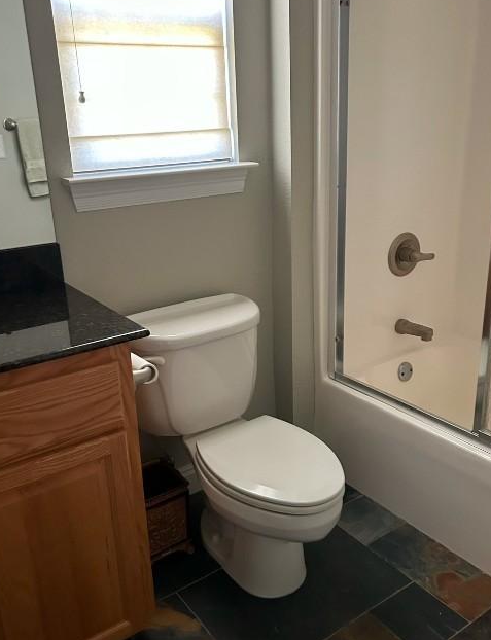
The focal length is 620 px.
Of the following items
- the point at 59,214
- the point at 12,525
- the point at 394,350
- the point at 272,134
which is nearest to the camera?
the point at 12,525

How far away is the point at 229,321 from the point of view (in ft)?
6.08

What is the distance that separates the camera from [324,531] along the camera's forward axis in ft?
5.30

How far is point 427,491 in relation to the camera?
1.95 metres

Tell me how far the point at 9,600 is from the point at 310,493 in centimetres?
74

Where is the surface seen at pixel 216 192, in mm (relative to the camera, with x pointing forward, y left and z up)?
(2013, 93, 409)

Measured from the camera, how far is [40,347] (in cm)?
126

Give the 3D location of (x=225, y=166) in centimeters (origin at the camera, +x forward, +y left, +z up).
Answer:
(197, 6, 48)

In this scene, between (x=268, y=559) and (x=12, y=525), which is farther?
(x=268, y=559)

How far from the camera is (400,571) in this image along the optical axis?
1861mm

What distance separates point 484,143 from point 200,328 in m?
1.49

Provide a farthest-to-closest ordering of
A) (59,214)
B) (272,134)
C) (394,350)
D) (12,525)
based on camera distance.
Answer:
(394,350) > (272,134) > (59,214) > (12,525)

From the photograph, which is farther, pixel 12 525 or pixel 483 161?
pixel 483 161

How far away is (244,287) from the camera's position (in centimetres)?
219

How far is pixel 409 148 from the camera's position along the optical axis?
2.37 m

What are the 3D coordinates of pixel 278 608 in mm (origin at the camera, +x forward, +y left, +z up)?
(1747, -93, -818)

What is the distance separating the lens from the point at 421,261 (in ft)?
8.34

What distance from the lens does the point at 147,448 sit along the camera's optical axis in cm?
208

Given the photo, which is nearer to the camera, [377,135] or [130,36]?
[130,36]

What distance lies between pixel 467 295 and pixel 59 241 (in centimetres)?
176

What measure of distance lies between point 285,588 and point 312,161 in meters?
1.34

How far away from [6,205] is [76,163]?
26 centimetres

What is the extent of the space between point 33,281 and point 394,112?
1.41 m
